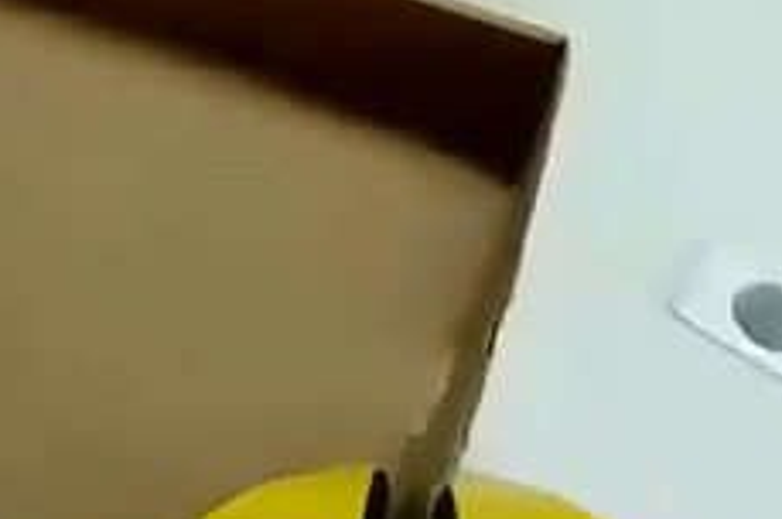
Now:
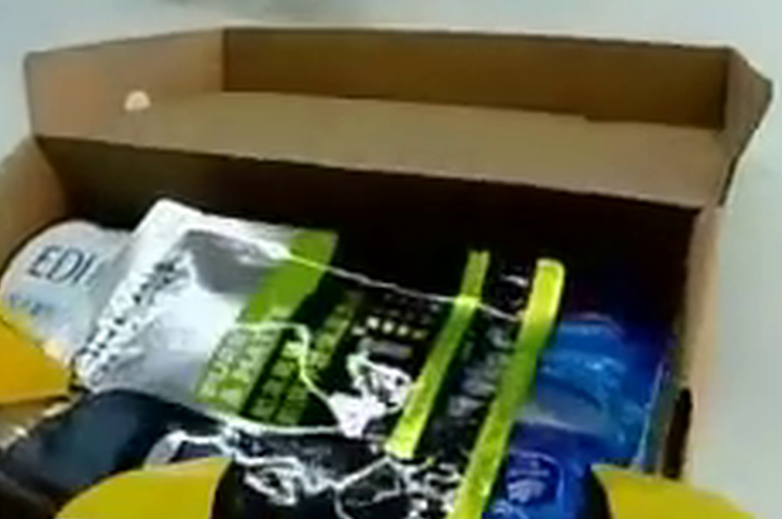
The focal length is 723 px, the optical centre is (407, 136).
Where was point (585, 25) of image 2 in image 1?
hidden
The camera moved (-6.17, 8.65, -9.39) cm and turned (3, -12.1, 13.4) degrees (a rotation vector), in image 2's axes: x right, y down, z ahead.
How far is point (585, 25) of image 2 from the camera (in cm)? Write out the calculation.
Same point in image 1: hidden, so can't triangulate
Estimated depth ≈ 46.1 cm
